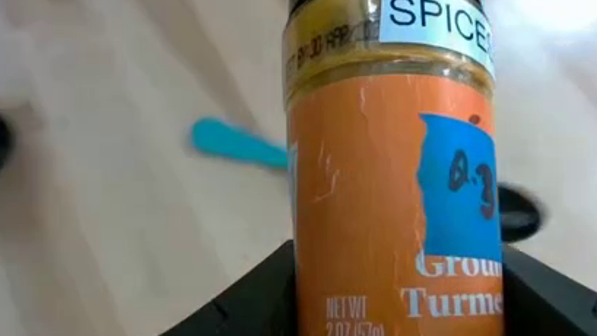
Operator: Is the surface at (587,110) nearer the camera than the surface at (27,281), or is it the reverse?
Robot: For the surface at (587,110) versus the surface at (27,281), closer to the camera is the surface at (27,281).
